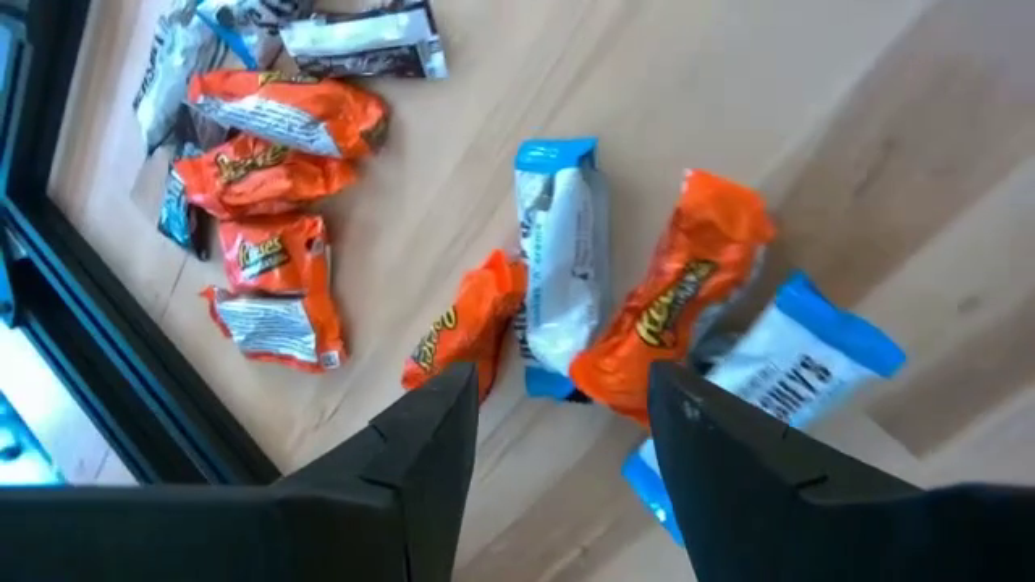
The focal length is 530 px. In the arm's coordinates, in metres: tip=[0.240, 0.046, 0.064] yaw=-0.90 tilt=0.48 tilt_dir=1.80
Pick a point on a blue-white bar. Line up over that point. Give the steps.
Blue-white bar: at (558, 259)
Going straight down, the gripper lands at: (633, 331)
Offset right in the image ≈ -0.025 m
Offset up in the image ≈ 0.021 m
Image right, in the arm's axes = (cos(yaw), sin(yaw)) = (cos(-0.90), sin(-0.90)) = (0.622, -0.783)
Image up, in the arm's axes = (-sin(yaw), cos(yaw)) = (0.783, 0.622)
Move = offset right · image right + offset up · image up = -0.025 · (0.622, -0.783) + 0.021 · (0.783, 0.622) = (0.001, 0.033) m
Goal = tip + move = (0.240, 0.046) + (0.001, 0.033) = (0.241, 0.079) m
Distance to move = √(0.001² + 0.033²) = 0.033 m
Lined up to begin with (within 0.02 m)? 0.033 ≥ 0.02, so no
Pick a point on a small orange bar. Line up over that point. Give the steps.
Small orange bar: at (461, 324)
Going straight down, the gripper lands at: (633, 331)
Offset right in the image ≈ -0.056 m
Offset up in the image ≈ -0.001 m
Image right, in the arm's axes = (cos(yaw), sin(yaw)) = (cos(-0.90), sin(-0.90)) = (0.622, -0.783)
Image up, in the arm's axes = (-sin(yaw), cos(yaw)) = (0.783, 0.622)
Move = offset right · image right + offset up · image up = -0.056 · (0.622, -0.783) + (-0.001) · (0.783, 0.622) = (-0.036, 0.043) m
Goal = tip + move = (0.240, 0.046) + (-0.036, 0.043) = (0.204, 0.089) m
Distance to move = √((-0.036)² + 0.043²) = 0.056 m
Lined up to begin with (within 0.02 m)? 0.056 ≥ 0.02, so no
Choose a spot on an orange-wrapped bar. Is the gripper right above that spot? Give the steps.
Orange-wrapped bar: at (663, 307)
Going straight down, the gripper lands at: (633, 331)
Offset right in the image ≈ 0.009 m
Offset up in the image ≈ 0.008 m
Image right, in the arm's axes = (cos(yaw), sin(yaw)) = (cos(-0.90), sin(-0.90)) = (0.622, -0.783)
Image up, in the arm's axes = (-sin(yaw), cos(yaw)) = (0.783, 0.622)
Move = offset right · image right + offset up · image up = 0.009 · (0.622, -0.783) + 0.008 · (0.783, 0.622) = (0.012, -0.002) m
Goal = tip + move = (0.240, 0.046) + (0.012, -0.002) = (0.252, 0.044) m
Distance to move = √(0.012² + (-0.002)²) = 0.012 m
Lined up (within 0.02 m)? 0.012 < 0.02, so yes
